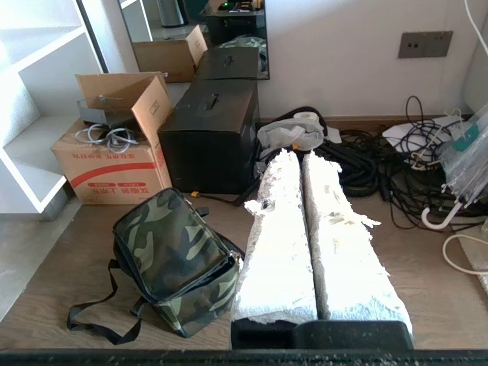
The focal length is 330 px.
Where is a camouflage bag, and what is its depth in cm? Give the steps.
Position in the image: (179, 258)
Opposite edges: (115, 256), (223, 312)
Apparent size = √((223 − 115)² + (312 − 256)²) = 122 px
Real size ≈ 28.7 cm
Distance from the camera = focal length × real size ÷ apparent size = 330 × 28.7 ÷ 122 = 77.6 cm
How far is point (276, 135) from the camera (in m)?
1.17
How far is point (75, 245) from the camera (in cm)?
97.8
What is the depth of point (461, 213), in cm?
98.3
